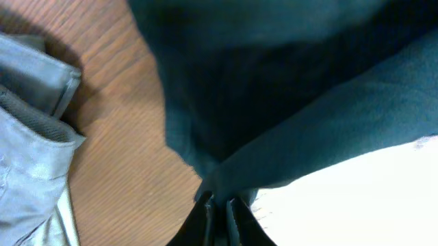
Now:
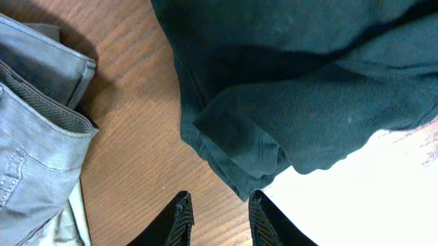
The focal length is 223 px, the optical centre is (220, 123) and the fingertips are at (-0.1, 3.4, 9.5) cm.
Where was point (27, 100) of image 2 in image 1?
[11, 111]
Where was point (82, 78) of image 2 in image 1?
[67, 87]
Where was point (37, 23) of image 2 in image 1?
[23, 35]
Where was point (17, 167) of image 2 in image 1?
[2, 177]
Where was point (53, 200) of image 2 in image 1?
[38, 209]
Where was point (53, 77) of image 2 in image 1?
[37, 88]
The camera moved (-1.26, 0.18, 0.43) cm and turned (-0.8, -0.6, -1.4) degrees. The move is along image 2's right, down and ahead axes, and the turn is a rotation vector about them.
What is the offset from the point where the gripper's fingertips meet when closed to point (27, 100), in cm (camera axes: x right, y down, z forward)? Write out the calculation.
In image 1: (11, 111)
Lens distortion: small, but the parallax is too slight for a reliable depth
Depth ≈ 14.9 cm
Right of the camera ≈ -13.1 cm
Down from the camera ≈ -1.5 cm
Offset = (right, down, depth) − fingertips = (-13.1, -1.5, 14.9) − (-0.1, 3.4, 9.5) = (-13.0, -4.9, 5.4) cm
If I closed now, would that point be between the fingertips? no
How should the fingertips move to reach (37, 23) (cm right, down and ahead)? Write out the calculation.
In image 1: (23, 35)
Lens distortion: small
Corrected for the turn = (23, 35) rotated by (0.8, 0.6, 1.4) degrees = (28, 27)
Parallax in x = 28 − 37 = -9 px, too small to triangulate
Depth ≈ 18.5 cm
Right of the camera ≈ -15.4 cm
Down from the camera ≈ -8.4 cm
Offset = (right, down, depth) − fingertips = (-15.4, -8.4, 18.5) − (-0.1, 3.4, 9.5) = (-15.3, -11.8, 9.0) cm
If I closed now, would that point be between the fingertips? no
